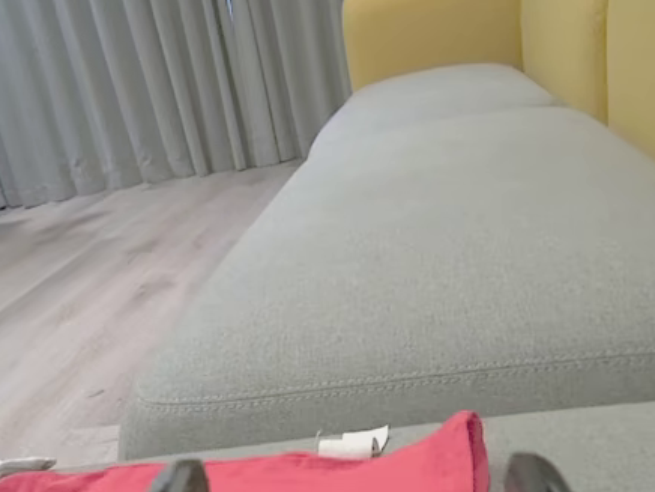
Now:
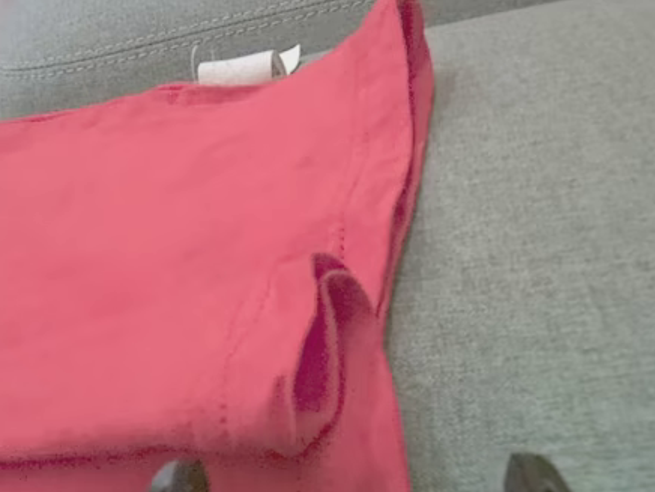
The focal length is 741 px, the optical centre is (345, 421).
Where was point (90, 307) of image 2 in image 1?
out of view
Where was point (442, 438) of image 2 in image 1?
out of view
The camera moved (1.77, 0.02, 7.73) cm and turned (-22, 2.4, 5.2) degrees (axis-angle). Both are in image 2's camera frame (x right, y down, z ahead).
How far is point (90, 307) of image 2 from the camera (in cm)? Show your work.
Same point in image 1: out of view, so can't triangulate
Depth ≈ 17.2 cm
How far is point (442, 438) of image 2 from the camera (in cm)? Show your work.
Same point in image 1: out of view, so can't triangulate
Depth ≈ 13.4 cm
